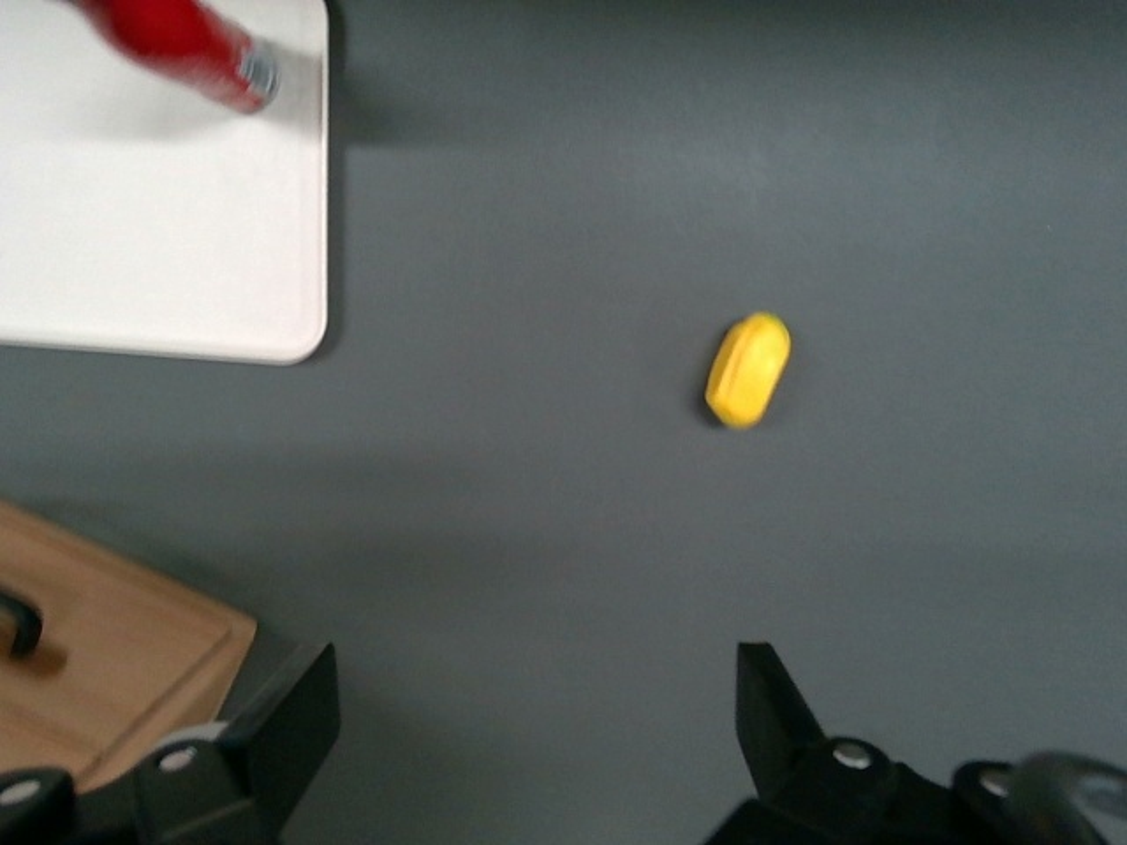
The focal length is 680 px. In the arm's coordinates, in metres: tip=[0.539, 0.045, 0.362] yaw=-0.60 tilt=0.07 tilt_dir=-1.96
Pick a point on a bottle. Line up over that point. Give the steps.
Bottle: at (185, 43)
Spot straight below the gripper: (553, 398)
Offset right in the picture ≈ -0.192 m
Offset up in the picture ≈ 0.219 m
Picture right, in the arm's axes = (cos(yaw), sin(yaw)) = (cos(-0.60), sin(-0.60)) = (0.825, -0.565)
Picture up, in the arm's axes = (-sin(yaw), cos(yaw)) = (0.565, 0.825)
Move = offset right × picture right + offset up × picture up = -0.192 × (0.825, -0.565) + 0.219 × (0.565, 0.825) = (-0.035, 0.289) m
Target = tip + move = (0.539, 0.045) + (-0.035, 0.289) = (0.504, 0.334) m
Length of the move = √((-0.035)² + 0.289²) = 0.291 m
Already lined up (within 0.02 m)? 0.291 ≥ 0.02, so no
